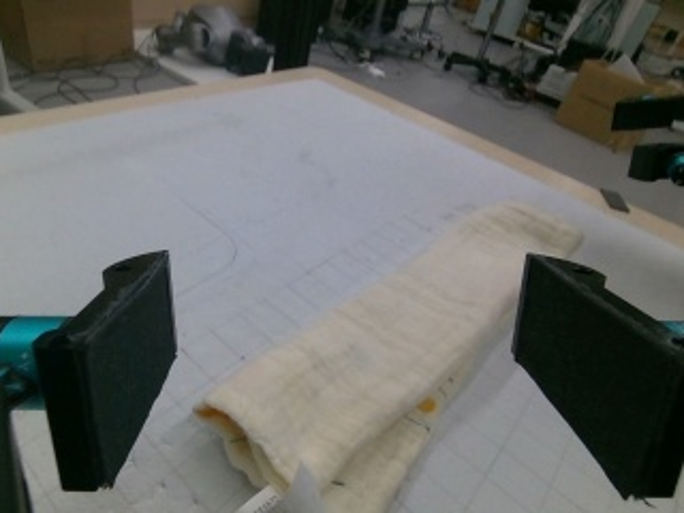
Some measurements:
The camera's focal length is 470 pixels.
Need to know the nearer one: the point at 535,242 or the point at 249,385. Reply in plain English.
The point at 249,385 is nearer the lens.
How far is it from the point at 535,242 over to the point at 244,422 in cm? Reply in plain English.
~26.2 cm
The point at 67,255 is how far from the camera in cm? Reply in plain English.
Somewhere near 25.9 cm.
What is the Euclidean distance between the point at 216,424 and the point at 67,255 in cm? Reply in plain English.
~14.9 cm
